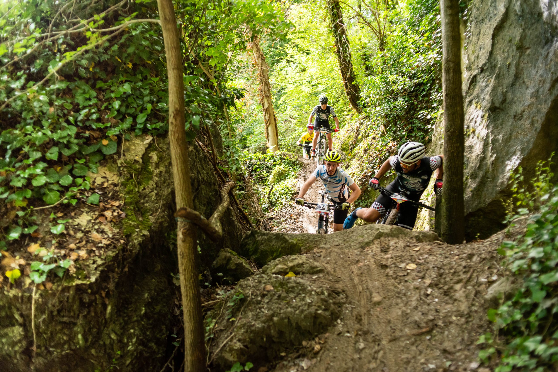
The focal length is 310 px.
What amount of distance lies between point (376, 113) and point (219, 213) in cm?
787

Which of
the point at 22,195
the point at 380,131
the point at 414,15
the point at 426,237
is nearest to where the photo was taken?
the point at 22,195

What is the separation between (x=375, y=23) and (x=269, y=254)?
12.5m

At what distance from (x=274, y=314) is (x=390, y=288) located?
1.37 m

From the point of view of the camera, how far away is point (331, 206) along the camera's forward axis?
6355 millimetres

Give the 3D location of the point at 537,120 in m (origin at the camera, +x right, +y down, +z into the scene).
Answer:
(3.57, -0.91, 4.23)

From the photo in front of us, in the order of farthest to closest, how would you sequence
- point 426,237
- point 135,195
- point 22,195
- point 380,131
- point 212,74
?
point 380,131
point 212,74
point 426,237
point 135,195
point 22,195

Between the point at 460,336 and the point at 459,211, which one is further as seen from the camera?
the point at 459,211

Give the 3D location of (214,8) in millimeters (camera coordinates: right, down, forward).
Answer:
(-968, -2653, 4578)

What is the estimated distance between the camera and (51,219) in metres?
2.98

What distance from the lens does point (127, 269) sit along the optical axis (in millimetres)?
3090

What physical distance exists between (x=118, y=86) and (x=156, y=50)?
2.56 ft

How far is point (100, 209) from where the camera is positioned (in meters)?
3.23

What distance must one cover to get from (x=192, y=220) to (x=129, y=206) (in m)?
1.08

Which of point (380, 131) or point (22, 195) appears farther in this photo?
point (380, 131)

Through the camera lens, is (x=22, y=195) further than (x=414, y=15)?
No

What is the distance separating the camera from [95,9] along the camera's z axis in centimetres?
382

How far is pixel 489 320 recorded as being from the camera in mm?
2520

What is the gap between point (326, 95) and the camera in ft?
59.0

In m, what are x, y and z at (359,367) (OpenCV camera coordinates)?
(0.72, 1.63, 2.74)

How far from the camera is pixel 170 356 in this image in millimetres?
3180

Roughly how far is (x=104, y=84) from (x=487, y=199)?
5604 mm

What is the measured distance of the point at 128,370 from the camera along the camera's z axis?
2.85 m
